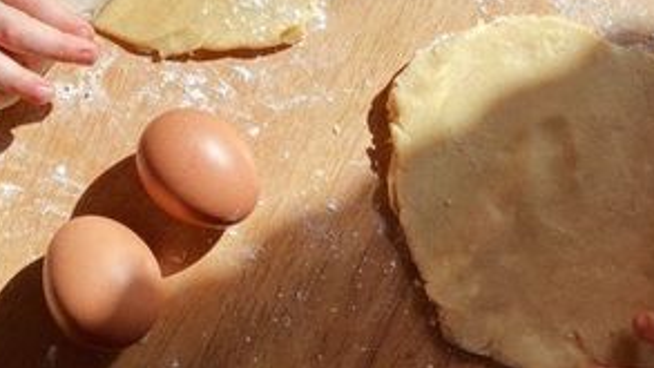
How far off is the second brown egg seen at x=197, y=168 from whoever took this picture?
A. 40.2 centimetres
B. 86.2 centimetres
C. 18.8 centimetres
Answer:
B.
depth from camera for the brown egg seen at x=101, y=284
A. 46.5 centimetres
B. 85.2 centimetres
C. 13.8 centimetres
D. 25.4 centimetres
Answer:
B.
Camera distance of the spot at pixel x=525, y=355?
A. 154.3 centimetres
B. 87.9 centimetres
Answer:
B.
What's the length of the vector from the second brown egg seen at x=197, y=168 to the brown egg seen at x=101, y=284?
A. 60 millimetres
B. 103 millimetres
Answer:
A.
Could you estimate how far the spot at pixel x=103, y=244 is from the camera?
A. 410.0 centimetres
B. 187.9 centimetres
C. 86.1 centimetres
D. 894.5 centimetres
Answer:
C.
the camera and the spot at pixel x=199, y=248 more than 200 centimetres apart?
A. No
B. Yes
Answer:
A.
